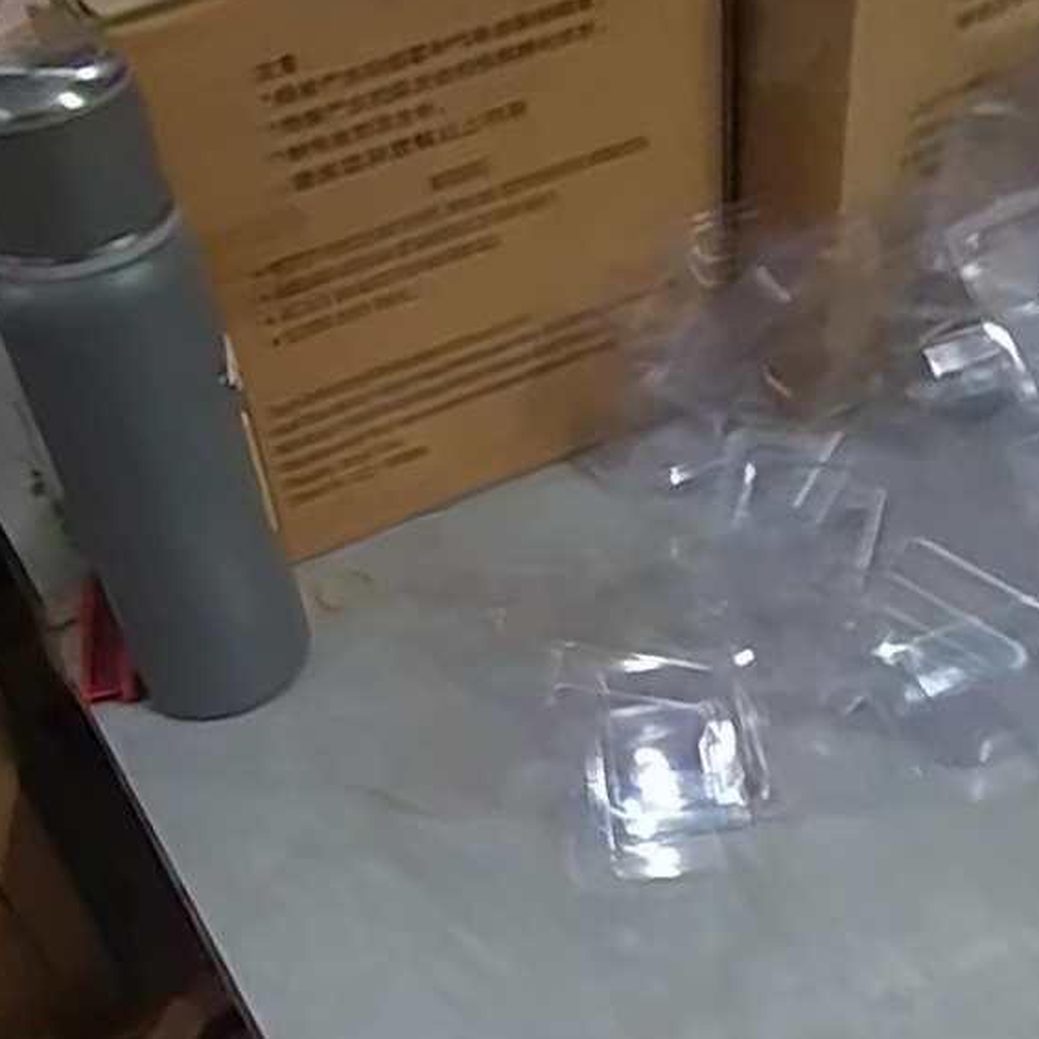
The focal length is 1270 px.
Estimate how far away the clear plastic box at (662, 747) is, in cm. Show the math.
Edge pixels: (662, 652), (662, 882)
Physical size ≈ 9.3 cm
Apparent size = 882 - 652 = 230 px
Depth = focal length × physical size / apparent size = 1270 × 9.3 / 230 = 51.4 cm
